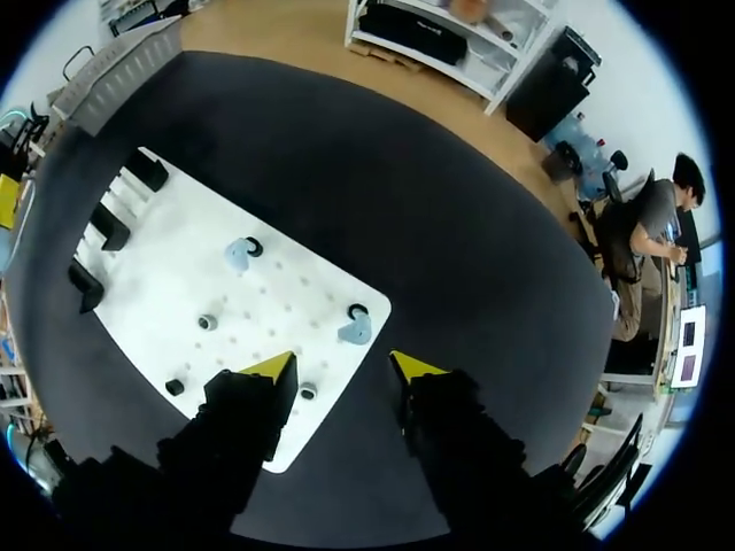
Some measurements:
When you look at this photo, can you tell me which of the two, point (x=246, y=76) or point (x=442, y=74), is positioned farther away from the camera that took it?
point (x=442, y=74)
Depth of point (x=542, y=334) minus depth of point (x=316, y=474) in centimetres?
about 4.4 centimeters
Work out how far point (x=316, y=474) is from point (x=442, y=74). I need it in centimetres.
about 213.1 centimeters
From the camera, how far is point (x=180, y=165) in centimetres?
about 17.0 centimeters
